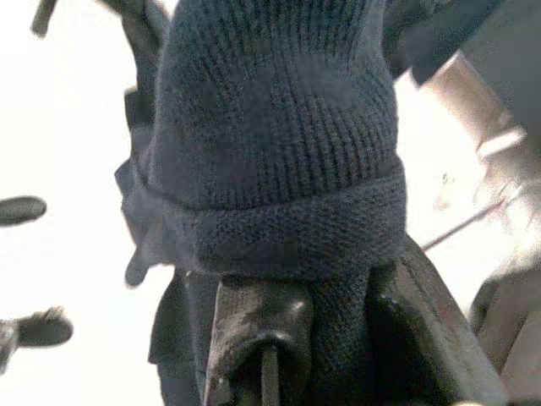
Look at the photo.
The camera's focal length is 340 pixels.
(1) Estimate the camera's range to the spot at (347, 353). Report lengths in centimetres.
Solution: ~5.9 cm
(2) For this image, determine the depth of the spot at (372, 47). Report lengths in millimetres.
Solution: ~61 mm
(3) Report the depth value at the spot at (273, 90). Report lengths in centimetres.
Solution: ~5.7 cm
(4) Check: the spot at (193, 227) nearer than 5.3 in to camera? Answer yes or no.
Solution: yes
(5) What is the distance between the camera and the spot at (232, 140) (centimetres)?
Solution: ~6.1 cm
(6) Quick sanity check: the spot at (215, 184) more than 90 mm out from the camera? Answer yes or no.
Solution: no
